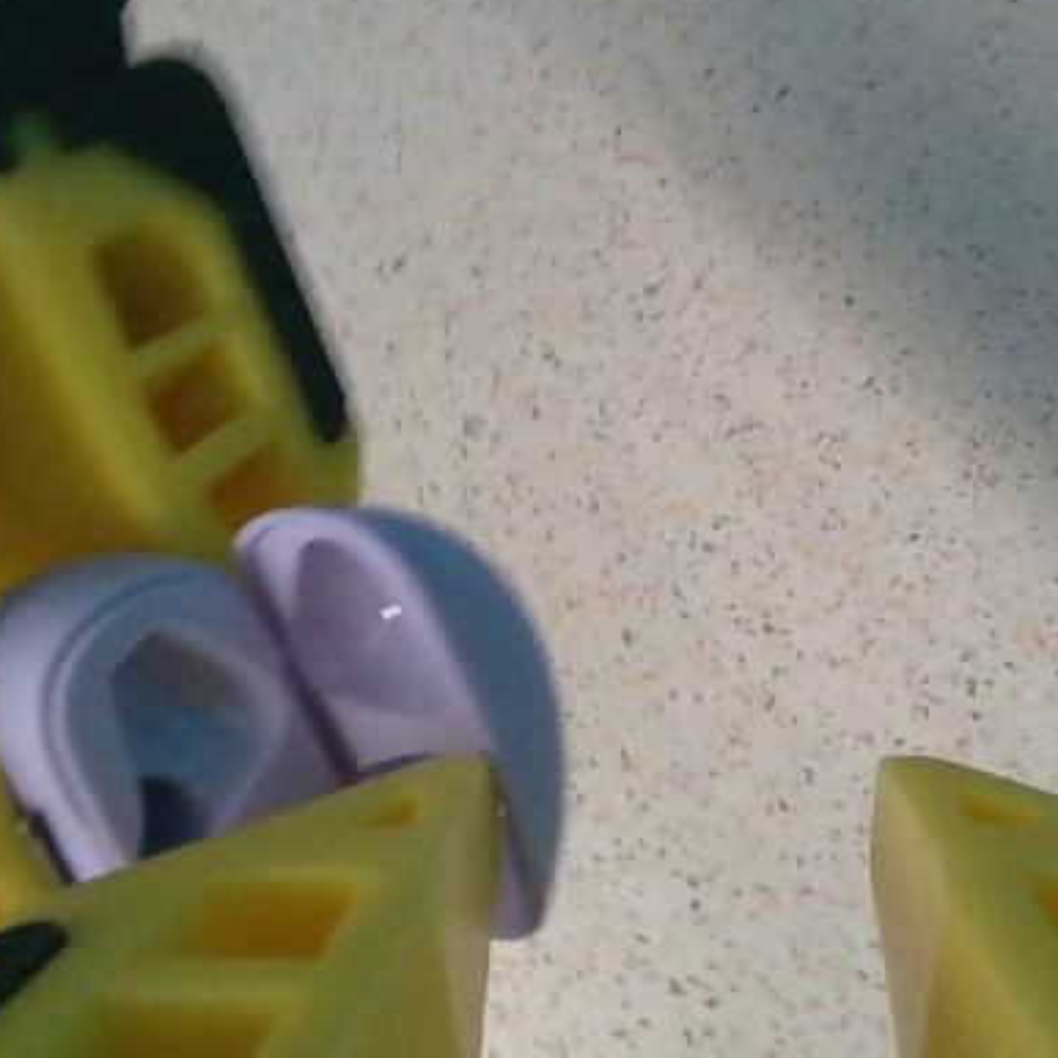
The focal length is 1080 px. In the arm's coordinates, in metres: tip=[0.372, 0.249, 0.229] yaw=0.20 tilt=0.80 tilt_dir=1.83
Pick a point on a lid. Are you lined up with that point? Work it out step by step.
Lid: at (405, 674)
Spot straight below the gripper: (729, 798)
Error right in the picture ≈ -0.023 m
Error up in the picture ≈ 0.011 m
Picture right, in the arm's axes = (cos(yaw), sin(yaw)) = (cos(0.20), sin(0.20)) = (0.980, 0.199)
Picture up, in the arm's axes = (-sin(yaw), cos(yaw)) = (-0.199, 0.980)
Move = error right * picture right + error up * picture up = -0.023 * (0.980, 0.199) + 0.011 * (-0.199, 0.980) = (-0.025, 0.006) m
New position = tip + move = (0.372, 0.249) + (-0.025, 0.006) = (0.347, 0.255) m
Distance to move = sqrt((-0.025)^2 + 0.006^2) = 0.026 m
Lined up (within 0.02 m)? 0.026 >= 0.02, so no
